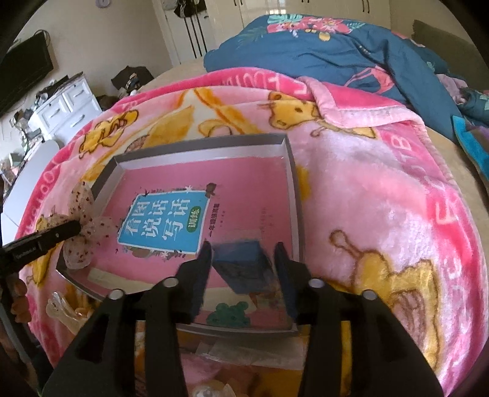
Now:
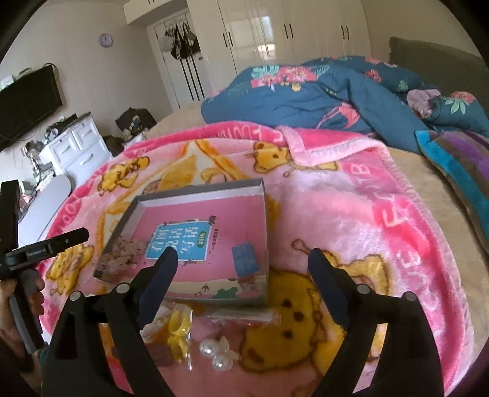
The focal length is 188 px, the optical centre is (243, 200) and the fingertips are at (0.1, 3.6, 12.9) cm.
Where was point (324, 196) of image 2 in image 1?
[370, 171]
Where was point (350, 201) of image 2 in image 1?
[401, 182]
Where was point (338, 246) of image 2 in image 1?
[389, 245]
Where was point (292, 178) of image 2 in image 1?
[323, 139]
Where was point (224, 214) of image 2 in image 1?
[229, 182]
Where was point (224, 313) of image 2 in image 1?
[228, 349]
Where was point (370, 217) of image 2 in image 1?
[422, 208]
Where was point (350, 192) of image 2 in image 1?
[400, 171]
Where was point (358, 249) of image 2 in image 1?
[410, 251]
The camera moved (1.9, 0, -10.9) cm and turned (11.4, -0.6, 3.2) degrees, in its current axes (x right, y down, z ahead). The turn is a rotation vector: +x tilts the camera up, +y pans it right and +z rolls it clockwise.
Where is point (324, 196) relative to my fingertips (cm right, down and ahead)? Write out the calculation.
In image 1: (370, 171)
Lens distortion: too large to triangulate
Depth ~ 30.6 cm
Right of the camera ~ 14.1 cm
Down from the camera ~ -0.7 cm
Offset = (right, down, depth) - fingertips = (14.1, -0.7, 30.6) - (0.1, 3.6, 12.9) = (14.0, -4.3, 17.7) cm
Between the fingers? no
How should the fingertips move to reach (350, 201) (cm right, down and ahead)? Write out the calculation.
In image 1: (401, 182)
Lens distortion: too large to triangulate
Depth ~ 28.2 cm
Right of the camera ~ 18.1 cm
Down from the camera ~ 0.1 cm
Offset = (right, down, depth) - fingertips = (18.1, 0.1, 28.2) - (0.1, 3.6, 12.9) = (18.0, -3.5, 15.3) cm
Between the fingers? no
